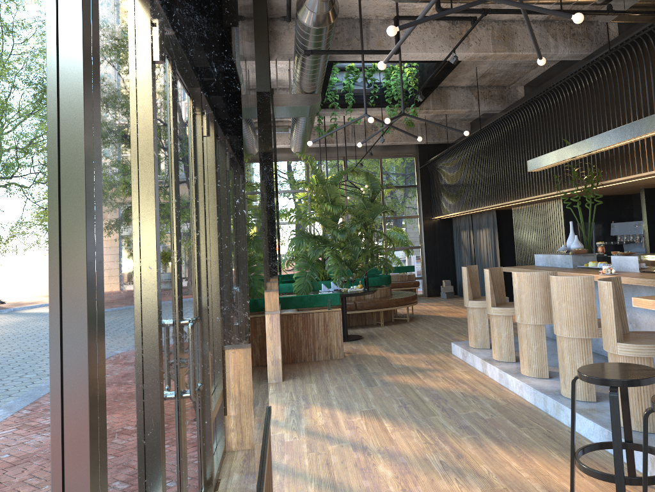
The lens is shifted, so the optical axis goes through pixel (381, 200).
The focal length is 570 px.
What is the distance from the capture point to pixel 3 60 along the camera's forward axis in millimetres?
1138

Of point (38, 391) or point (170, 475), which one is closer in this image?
point (38, 391)

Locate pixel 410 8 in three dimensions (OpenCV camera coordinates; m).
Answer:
(0.37, -2.47, 7.31)

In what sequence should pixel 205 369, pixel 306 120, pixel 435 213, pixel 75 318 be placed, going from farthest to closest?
pixel 435 213
pixel 306 120
pixel 205 369
pixel 75 318

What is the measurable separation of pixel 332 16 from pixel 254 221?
12.3 ft

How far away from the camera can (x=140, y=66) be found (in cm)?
152

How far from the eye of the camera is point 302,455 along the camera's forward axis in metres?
4.03

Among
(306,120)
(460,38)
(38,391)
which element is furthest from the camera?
(306,120)

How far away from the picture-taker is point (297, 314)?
7357 mm

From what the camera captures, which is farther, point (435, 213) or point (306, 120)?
point (435, 213)

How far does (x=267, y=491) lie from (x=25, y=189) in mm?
1358

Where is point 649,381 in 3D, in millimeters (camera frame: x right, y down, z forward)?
(1369, 922, 2899)

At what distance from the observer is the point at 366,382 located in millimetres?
6024

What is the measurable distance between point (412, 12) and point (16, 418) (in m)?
7.03

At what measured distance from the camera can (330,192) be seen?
432 inches

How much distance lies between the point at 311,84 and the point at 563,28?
3.68 m

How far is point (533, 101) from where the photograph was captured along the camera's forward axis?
8.55m

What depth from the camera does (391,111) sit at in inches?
411

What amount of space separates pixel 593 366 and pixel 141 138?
8.97 ft

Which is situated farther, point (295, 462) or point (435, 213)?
point (435, 213)

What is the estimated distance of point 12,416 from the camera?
1113mm

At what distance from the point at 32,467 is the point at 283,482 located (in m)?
2.67

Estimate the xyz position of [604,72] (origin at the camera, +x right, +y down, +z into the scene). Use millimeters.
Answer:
(2657, -1528, 6768)
